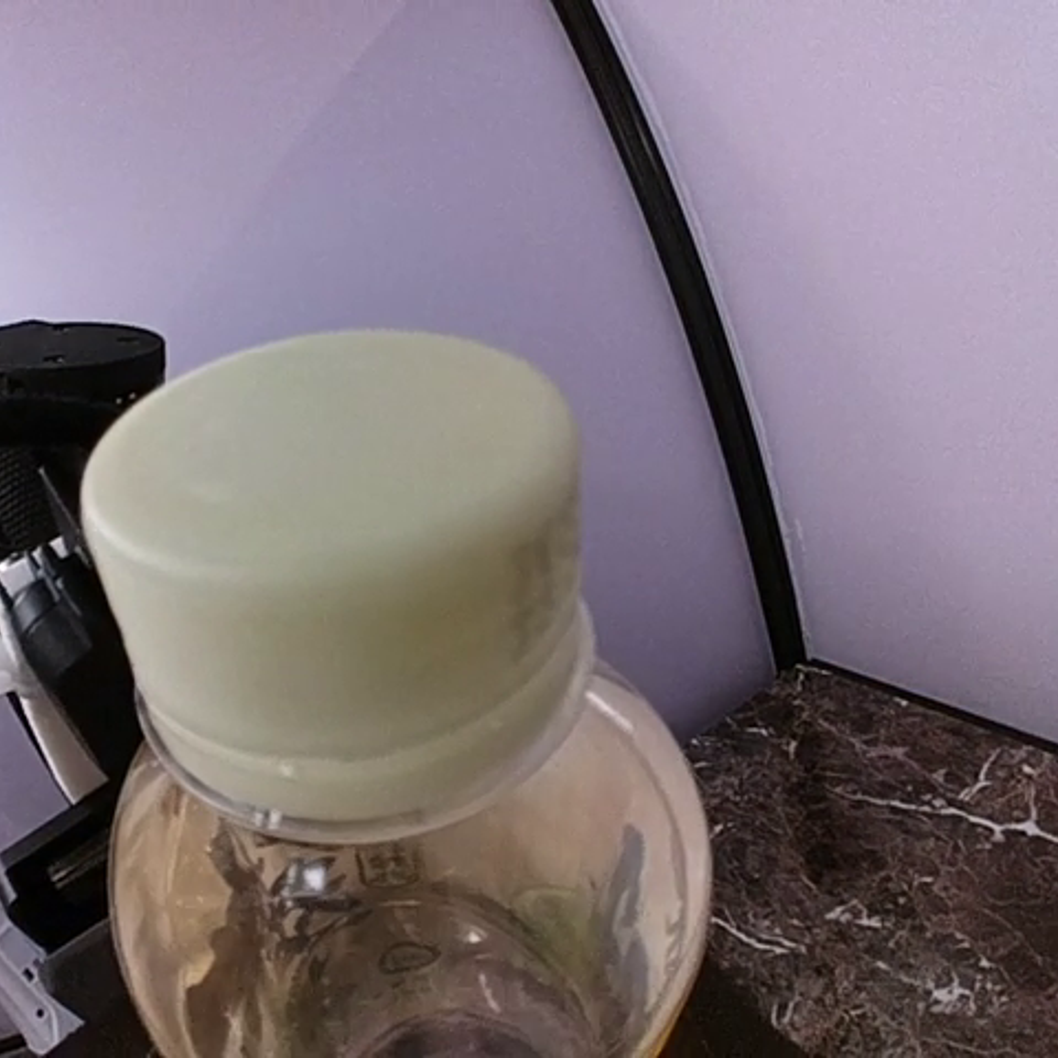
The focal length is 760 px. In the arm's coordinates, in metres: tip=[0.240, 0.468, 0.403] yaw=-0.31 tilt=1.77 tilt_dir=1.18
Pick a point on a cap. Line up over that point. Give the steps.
Cap: pixel (336, 552)
Where the gripper would land: (431, 914)
Gap right in the image ≈ 0.012 m (as if seen from straight overhead; perspective puts the point's pixel left of the landing spot)
Gap up in the image ≈ -0.015 m (as if seen from straight overhead; perspective puts the point's pixel above the landing spot)
Image right, in the arm's axes = (cos(yaw), sin(yaw)) = (cos(-0.31), sin(-0.31)) = (0.952, -0.305)
Image up, in the arm's axes = (-sin(yaw), cos(yaw)) = (0.305, 0.952)
Move = gap right × image right + gap up × image up = 0.012 × (0.952, -0.305) + (-0.015) × (0.305, 0.952) = (0.007, -0.018) m
New position = tip + move = (0.240, 0.468) + (0.007, -0.018) = (0.247, 0.450) m
Length of the move = √(0.007² + (-0.018)²) = 0.019 m
Lined up before moving (within 0.02 m)? 0.019 < 0.02, so yes
